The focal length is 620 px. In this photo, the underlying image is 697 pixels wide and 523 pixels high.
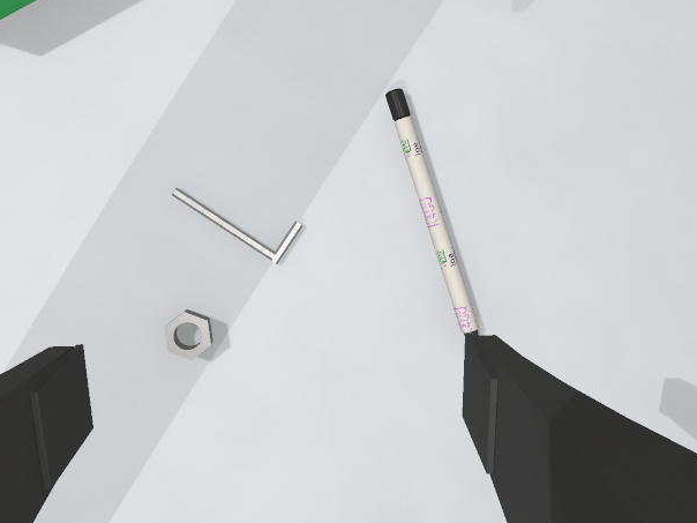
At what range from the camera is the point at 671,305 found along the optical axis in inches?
12.65

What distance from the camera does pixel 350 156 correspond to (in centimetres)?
29.6

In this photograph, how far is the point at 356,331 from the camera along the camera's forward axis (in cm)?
30.1

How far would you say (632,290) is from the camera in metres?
0.32

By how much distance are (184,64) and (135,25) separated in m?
0.03

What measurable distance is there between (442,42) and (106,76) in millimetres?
158

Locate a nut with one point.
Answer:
(181, 348)

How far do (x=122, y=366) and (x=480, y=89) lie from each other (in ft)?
0.70

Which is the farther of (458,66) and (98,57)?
(458,66)

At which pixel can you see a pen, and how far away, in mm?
(432, 211), 294 mm

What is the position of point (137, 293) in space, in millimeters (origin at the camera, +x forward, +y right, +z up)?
(287, -97, -15)

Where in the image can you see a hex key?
(239, 232)

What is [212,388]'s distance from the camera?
29.3cm

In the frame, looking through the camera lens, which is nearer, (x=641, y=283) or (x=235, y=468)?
(x=235, y=468)

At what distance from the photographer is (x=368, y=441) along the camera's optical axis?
304mm

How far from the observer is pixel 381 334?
0.30 m

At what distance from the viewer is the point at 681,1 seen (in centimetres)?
31.4

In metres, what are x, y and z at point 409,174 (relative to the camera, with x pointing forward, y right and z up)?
(0.300, 0.029, 0.042)

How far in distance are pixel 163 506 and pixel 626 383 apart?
0.24m
